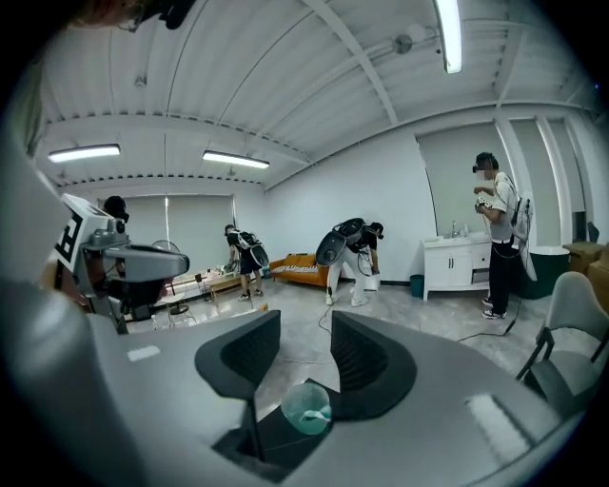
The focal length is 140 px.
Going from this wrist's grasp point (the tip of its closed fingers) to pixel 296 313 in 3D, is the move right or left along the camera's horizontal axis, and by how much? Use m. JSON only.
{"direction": "left", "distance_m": 0.134}

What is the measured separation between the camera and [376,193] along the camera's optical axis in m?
2.27

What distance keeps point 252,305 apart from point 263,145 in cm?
272.7

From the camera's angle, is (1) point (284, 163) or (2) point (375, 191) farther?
(1) point (284, 163)

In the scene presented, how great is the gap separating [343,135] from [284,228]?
2699mm

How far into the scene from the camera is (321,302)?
2145mm

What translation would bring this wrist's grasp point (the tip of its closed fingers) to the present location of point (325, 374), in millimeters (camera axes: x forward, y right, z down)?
(773, 160, 983)

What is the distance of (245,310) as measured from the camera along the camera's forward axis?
214.4 cm

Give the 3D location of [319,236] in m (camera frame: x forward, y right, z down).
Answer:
(3.238, 0.295, -0.123)

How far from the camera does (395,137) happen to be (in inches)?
72.53

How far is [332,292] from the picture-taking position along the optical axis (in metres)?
2.03

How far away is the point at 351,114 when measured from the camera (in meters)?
1.71

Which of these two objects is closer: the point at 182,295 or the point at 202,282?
the point at 182,295

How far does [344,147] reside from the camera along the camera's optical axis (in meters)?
2.32

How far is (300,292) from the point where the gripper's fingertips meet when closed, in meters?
2.76

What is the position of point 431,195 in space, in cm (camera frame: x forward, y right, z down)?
(170.5, 188.9, -70.0)

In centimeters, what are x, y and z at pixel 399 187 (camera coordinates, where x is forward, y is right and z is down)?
(200.3, 149.9, -87.2)

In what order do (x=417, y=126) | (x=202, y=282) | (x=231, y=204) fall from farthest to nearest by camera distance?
(x=231, y=204), (x=202, y=282), (x=417, y=126)

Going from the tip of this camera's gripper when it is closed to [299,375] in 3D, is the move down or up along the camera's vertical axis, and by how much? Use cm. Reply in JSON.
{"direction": "down", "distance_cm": 101.1}

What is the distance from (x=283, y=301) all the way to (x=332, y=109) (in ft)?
10.25

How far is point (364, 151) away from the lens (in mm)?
2243

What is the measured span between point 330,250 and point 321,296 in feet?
3.33

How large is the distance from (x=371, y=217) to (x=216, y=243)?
145.02 inches

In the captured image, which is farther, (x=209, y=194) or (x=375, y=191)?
(x=209, y=194)

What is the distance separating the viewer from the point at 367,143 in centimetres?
217.3

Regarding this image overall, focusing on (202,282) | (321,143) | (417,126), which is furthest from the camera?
(202,282)

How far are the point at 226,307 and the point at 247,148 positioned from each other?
114.42 inches
